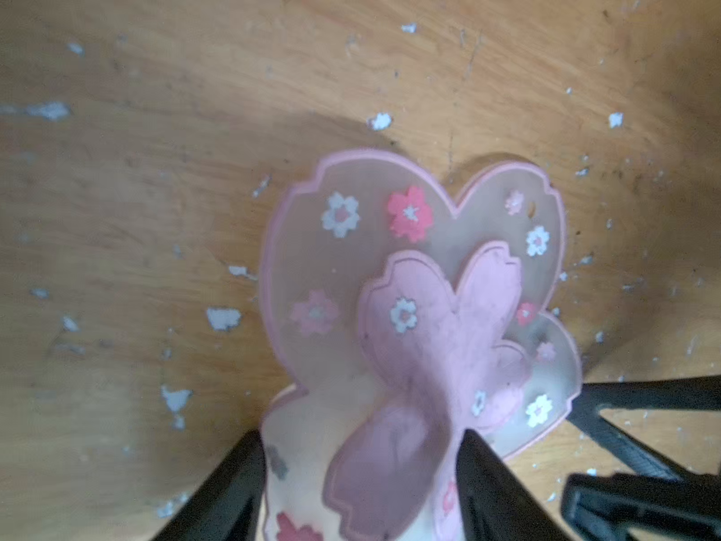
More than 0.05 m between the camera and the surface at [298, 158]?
yep
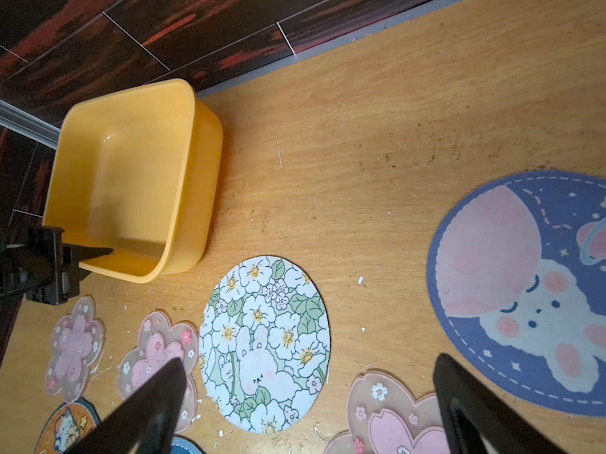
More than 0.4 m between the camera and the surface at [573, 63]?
nope
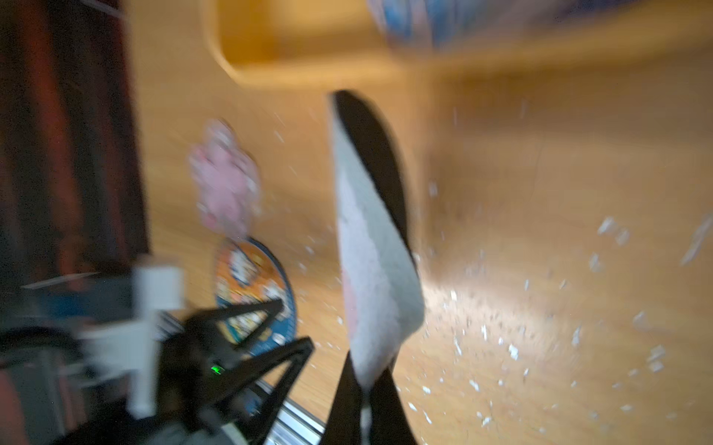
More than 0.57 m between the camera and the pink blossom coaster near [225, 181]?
nope
